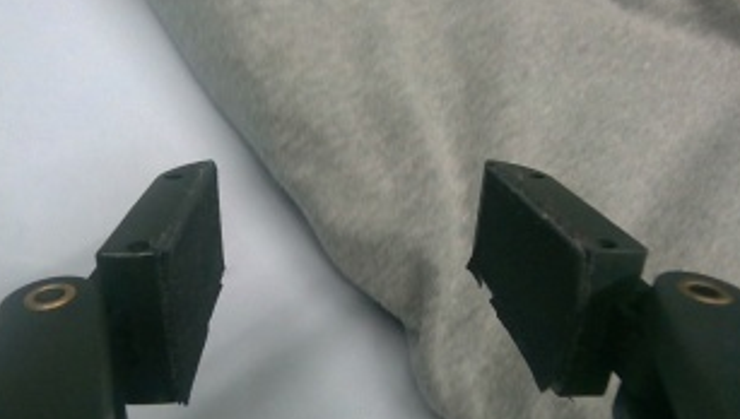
Seen from the camera, of pixel [254, 323] and pixel [615, 164] the further one is pixel [615, 164].
A straight line from the grey fabric near [536, 92] to pixel [230, 307] would be 13 centimetres long.
The distance of pixel [615, 164] from pixel [259, 66] is about 12 centimetres.
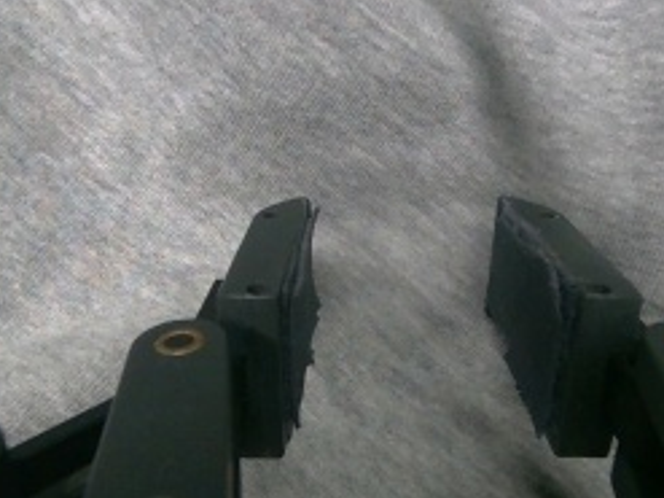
A straight line from the grey cloth near [192, 84] to pixel [393, 413] would be 8 centimetres long.
The distance of pixel [447, 423] from pixel [340, 345] is about 2 centimetres.
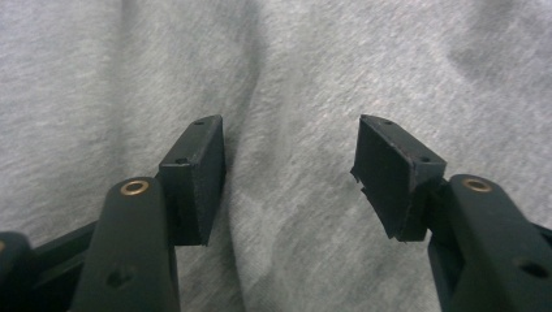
A straight line from the grey cloth near [293, 78] to pixel [371, 117] would be 4 centimetres long.
The distance of pixel [25, 38] from pixel [192, 76] is about 7 centimetres.
